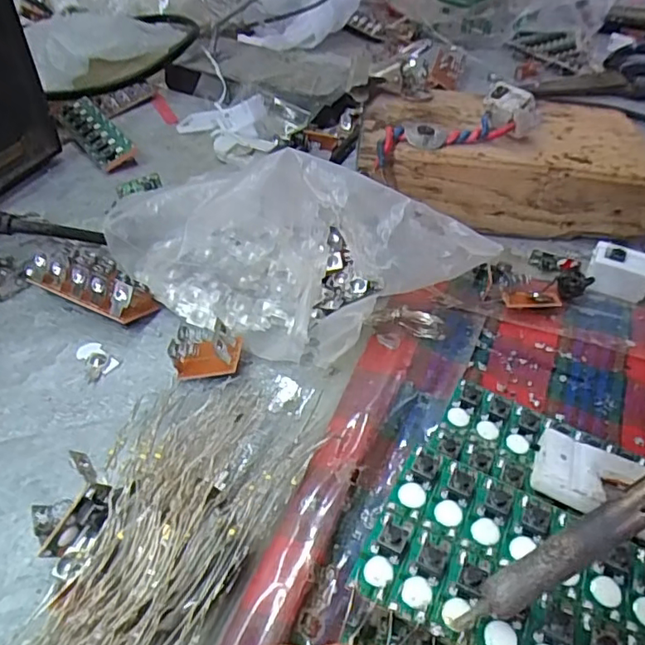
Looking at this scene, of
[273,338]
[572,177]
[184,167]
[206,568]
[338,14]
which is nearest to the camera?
[206,568]

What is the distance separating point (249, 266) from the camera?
0.25 meters

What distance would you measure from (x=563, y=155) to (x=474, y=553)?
21.0cm

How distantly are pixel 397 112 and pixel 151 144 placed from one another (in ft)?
0.45

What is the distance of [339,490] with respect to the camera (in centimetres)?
17.5

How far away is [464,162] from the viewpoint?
10.62 inches

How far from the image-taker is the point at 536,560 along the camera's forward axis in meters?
0.12

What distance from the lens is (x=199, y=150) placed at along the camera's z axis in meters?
0.33

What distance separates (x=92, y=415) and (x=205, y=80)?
0.26 meters

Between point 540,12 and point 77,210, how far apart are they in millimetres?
408

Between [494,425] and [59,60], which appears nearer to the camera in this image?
[494,425]

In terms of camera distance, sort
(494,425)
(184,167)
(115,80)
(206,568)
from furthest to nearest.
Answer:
(115,80), (184,167), (494,425), (206,568)

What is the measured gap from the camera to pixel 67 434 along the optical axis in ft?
0.62

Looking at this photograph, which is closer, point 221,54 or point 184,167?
point 184,167

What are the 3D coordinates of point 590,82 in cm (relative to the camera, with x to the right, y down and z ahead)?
(20.5, -18.3, 45.2)

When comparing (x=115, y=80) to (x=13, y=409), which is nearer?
(x=13, y=409)

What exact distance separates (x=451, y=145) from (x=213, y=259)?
122 mm

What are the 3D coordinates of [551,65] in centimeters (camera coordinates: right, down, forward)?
(18.4, -20.7, 47.6)

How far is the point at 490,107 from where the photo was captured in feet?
0.93

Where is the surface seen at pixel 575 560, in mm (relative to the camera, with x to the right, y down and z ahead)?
(50, 47, 118)

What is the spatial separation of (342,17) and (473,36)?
0.362 feet

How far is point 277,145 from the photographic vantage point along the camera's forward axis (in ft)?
1.09

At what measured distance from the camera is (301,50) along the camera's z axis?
449 mm
